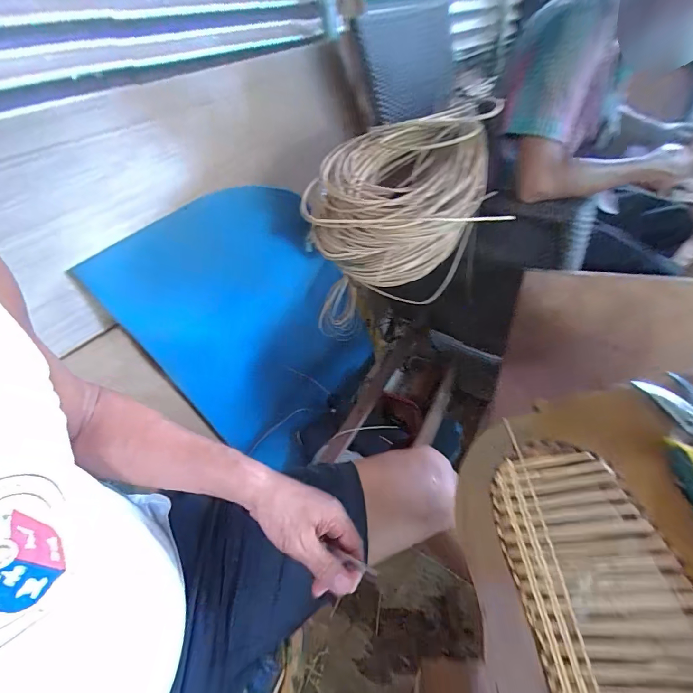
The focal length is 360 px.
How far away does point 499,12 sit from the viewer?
1561mm

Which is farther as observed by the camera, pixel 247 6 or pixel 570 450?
pixel 247 6

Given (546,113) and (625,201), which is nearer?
(546,113)

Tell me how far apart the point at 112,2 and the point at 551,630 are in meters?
0.990

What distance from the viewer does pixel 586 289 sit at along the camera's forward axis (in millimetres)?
656

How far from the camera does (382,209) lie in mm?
545

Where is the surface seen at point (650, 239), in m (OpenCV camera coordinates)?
(0.755, -0.266, 0.890)

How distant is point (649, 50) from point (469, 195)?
2.397ft

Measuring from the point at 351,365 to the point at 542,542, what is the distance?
28.85 inches

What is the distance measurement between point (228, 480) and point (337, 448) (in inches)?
16.32

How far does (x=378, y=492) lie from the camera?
0.490 m

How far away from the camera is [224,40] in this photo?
767 mm

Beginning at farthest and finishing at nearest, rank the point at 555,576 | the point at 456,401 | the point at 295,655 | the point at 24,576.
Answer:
the point at 456,401 → the point at 295,655 → the point at 555,576 → the point at 24,576

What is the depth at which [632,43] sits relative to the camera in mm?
767

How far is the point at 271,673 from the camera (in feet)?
1.365

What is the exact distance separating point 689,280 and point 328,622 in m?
0.951

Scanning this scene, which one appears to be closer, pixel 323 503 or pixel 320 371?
pixel 323 503

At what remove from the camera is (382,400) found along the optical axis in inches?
39.11

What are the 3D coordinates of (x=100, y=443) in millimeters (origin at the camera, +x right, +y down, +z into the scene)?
(-261, 103, 382)

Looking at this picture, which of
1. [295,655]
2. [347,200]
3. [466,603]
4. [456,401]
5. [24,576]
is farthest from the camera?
[456,401]

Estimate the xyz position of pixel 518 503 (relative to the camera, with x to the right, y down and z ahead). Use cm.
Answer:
(18.1, 16.5, 37.8)

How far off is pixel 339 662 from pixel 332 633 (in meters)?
0.049

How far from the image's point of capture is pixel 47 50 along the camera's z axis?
1.823 feet
